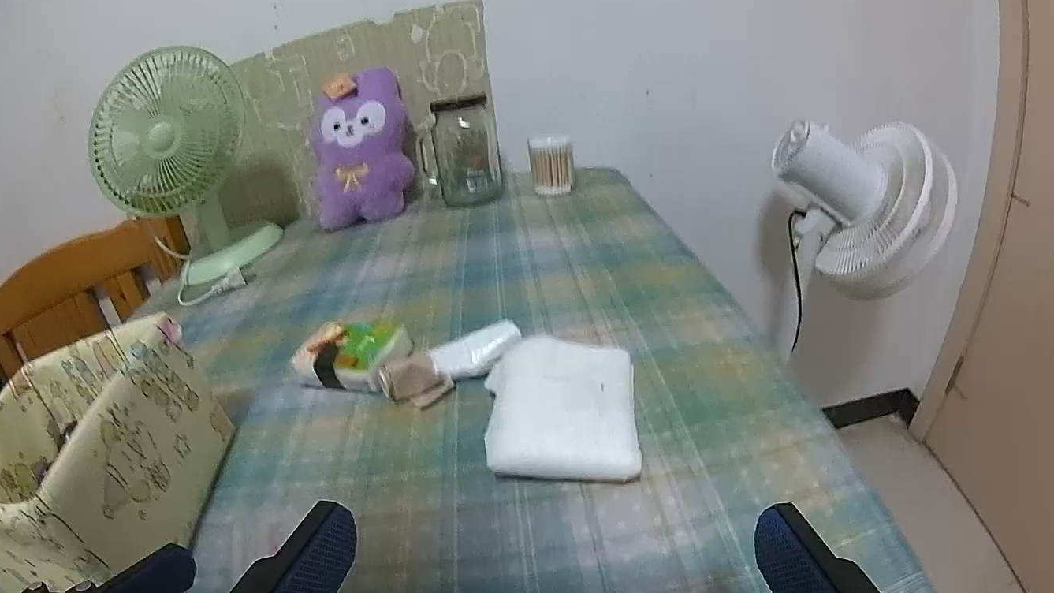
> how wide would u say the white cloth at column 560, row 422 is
Measured across, the white cloth at column 560, row 422 comes to 7.0 cm.
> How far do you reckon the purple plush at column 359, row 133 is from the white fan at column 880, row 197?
Measured in 3D, the distance from the purple plush at column 359, row 133 to the white fan at column 880, row 197 is 70.6 cm.
